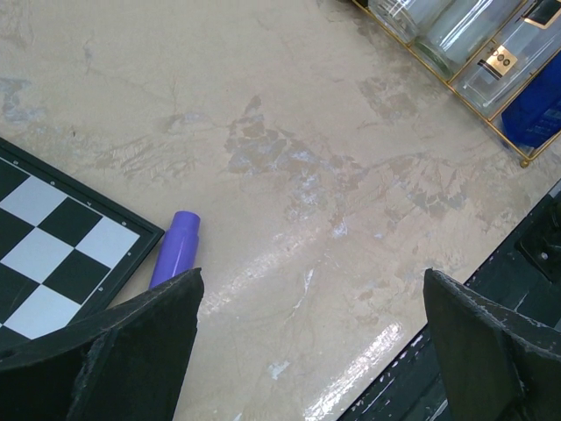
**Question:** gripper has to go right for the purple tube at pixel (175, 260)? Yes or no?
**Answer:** no

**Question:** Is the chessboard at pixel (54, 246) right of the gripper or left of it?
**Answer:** left

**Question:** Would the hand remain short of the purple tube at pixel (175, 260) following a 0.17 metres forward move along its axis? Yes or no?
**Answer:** no

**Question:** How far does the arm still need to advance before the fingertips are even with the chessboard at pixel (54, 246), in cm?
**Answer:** 11

